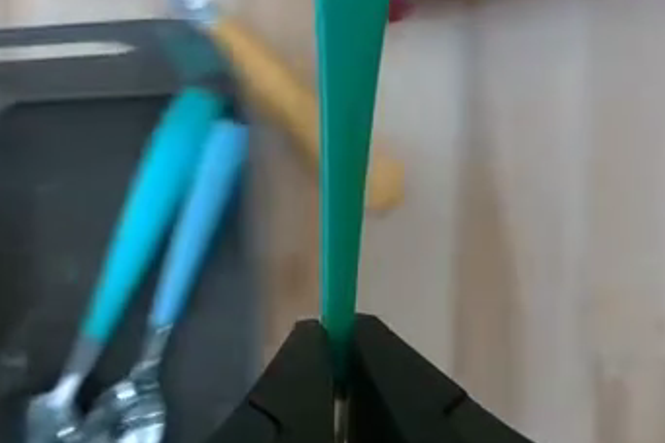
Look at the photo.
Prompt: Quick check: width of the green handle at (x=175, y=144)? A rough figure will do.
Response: Maybe 2 centimetres.

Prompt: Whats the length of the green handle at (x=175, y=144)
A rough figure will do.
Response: Around 11 centimetres long.

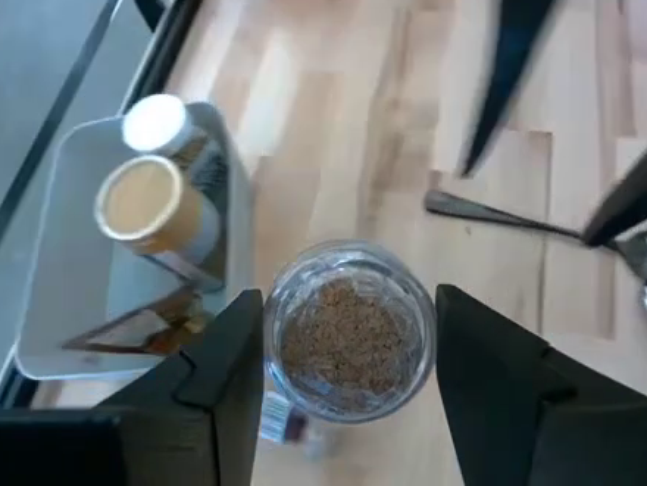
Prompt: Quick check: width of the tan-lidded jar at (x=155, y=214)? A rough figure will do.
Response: Maybe 5 centimetres.

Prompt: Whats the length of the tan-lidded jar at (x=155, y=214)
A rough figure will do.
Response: Around 8 centimetres long.

